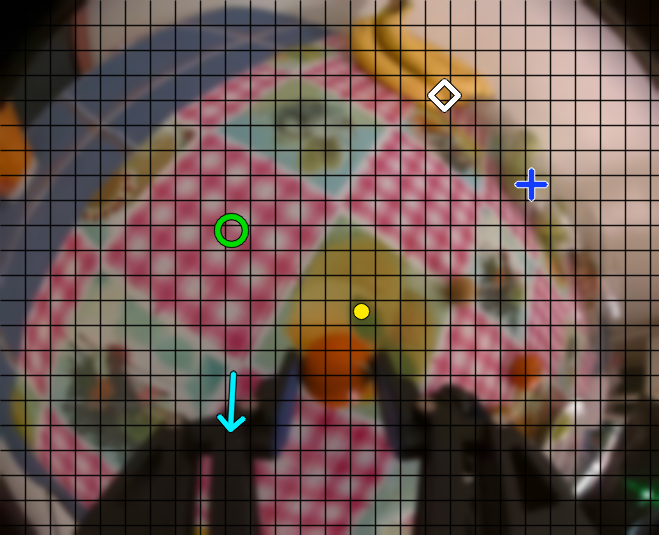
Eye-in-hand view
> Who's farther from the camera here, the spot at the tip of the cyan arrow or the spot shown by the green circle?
spot shown by the green circle
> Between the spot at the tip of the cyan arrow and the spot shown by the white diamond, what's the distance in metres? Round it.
0.40
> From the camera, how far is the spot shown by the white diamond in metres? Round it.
0.24
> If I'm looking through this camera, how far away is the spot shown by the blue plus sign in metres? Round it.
0.22
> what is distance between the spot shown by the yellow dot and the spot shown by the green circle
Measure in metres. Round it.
0.10
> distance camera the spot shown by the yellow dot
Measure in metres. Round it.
0.17
